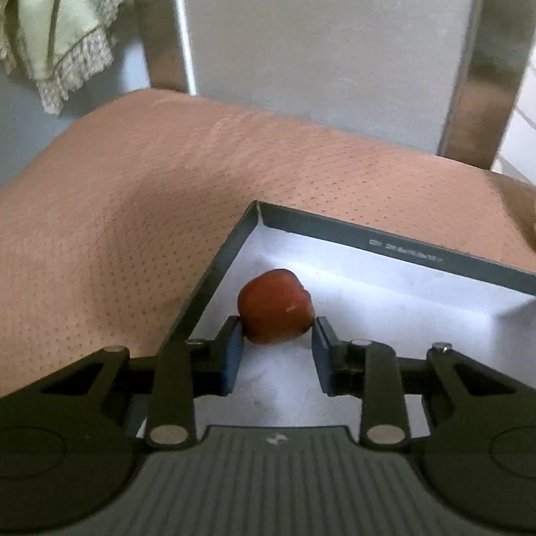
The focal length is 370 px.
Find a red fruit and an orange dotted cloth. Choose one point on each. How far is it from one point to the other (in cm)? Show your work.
Red fruit: pixel (274, 305), depth ≈ 14.1 cm
Orange dotted cloth: pixel (92, 249), depth ≈ 21.5 cm
Gap in the image plane ≈ 12.0 cm
Depth gap = 21.5 − 14.1 = 7.4 cm
Distance = √(gap in the image plane² + depth gap²) = √(12.0² + 7.4²) = 14.1 cm
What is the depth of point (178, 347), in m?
0.095
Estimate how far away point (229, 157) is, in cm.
27.4
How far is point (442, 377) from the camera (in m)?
0.080
